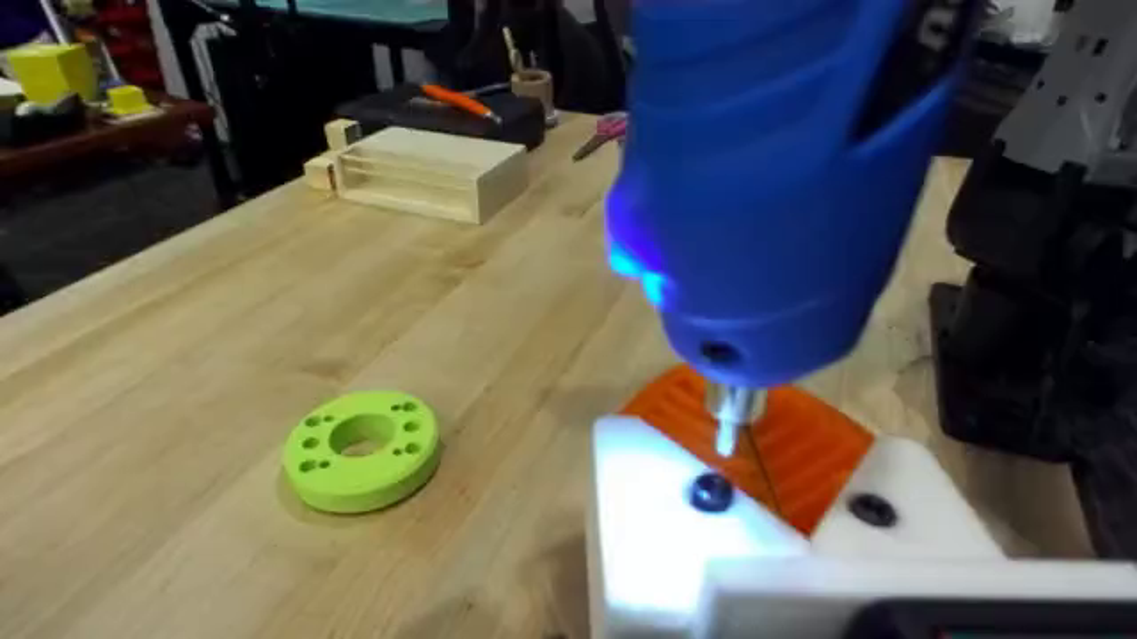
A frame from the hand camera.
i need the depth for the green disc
approximately 39.7 cm

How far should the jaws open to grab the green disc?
approximately 8.5 cm

